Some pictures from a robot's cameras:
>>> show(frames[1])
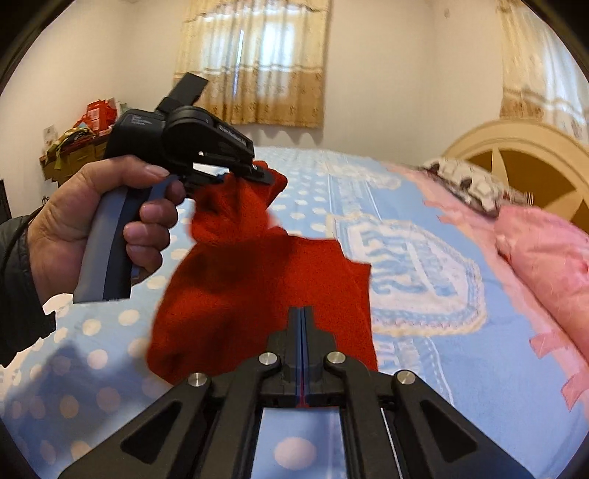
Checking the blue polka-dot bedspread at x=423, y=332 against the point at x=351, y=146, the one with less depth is the blue polka-dot bedspread at x=423, y=332.
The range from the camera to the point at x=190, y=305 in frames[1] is 5.9 in.
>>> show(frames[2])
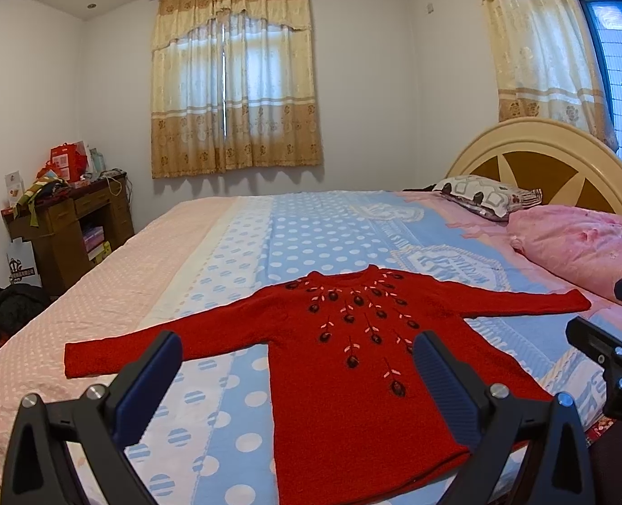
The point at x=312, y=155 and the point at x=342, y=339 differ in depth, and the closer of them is the point at x=342, y=339.
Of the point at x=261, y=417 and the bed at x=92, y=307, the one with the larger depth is the bed at x=92, y=307.
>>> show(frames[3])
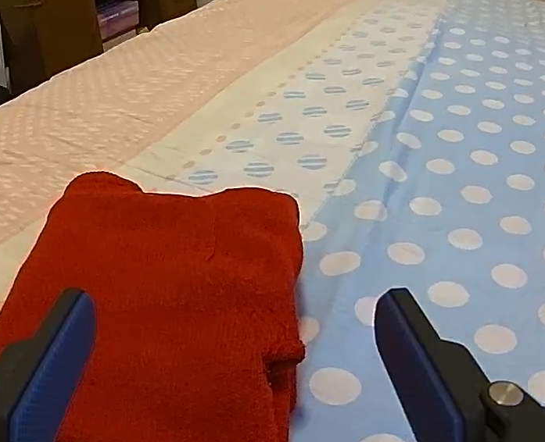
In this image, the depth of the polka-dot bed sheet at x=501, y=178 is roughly 17.3 in.
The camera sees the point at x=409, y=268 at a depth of 14.1 in.
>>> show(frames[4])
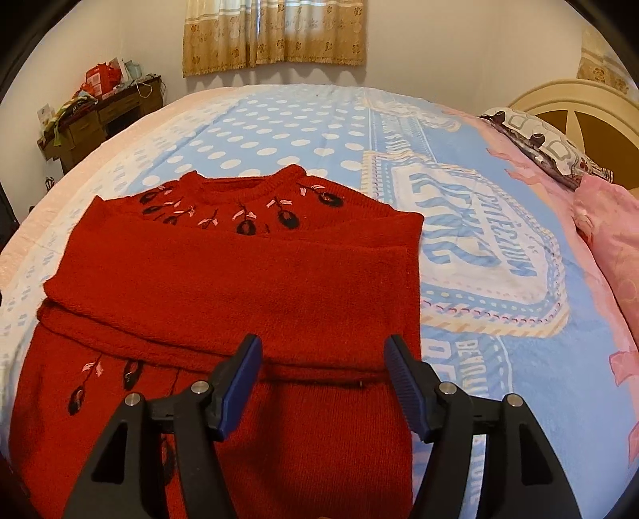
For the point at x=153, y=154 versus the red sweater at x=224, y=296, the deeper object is the point at x=153, y=154.
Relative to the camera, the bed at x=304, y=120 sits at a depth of 16.8 in.
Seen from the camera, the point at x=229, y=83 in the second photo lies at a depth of 65.2 in.
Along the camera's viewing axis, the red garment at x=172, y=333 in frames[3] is 9.9 in out.
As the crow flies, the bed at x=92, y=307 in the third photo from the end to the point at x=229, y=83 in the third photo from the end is 71.6 in.
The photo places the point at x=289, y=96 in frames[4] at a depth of 23.0 in.
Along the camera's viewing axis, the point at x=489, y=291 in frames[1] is 10.8 in out.
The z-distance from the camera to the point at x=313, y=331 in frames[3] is 12.3 in.
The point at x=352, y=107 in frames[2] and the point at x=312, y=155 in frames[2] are 19.3 in apart.
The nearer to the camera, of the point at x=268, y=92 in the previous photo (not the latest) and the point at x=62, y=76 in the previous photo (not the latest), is the point at x=268, y=92 in the previous photo (not the latest).
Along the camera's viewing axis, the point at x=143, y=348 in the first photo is 6.7 in out.
